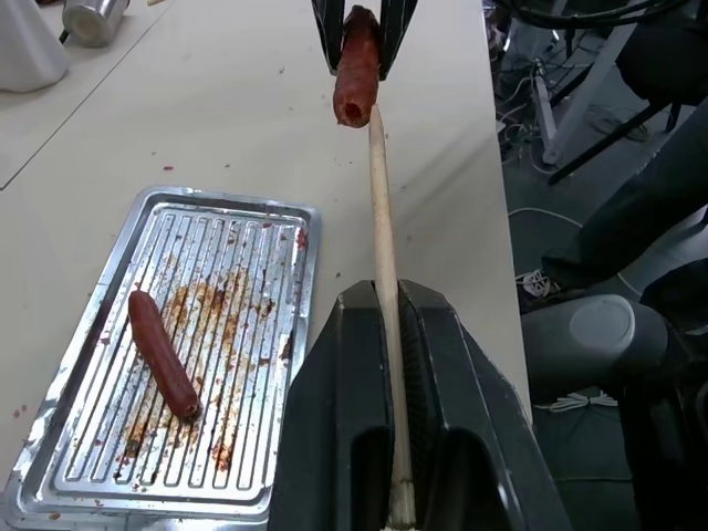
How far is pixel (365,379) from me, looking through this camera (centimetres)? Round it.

Roughly 6 centimetres

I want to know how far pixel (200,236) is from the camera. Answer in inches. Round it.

Roughly 13 inches

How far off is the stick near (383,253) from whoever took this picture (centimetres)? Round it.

Roughly 10 centimetres

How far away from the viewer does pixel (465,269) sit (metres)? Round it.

Roughly 0.35 metres

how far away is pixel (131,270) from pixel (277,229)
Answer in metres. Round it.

Roughly 0.11 metres

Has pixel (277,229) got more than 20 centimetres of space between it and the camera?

Yep

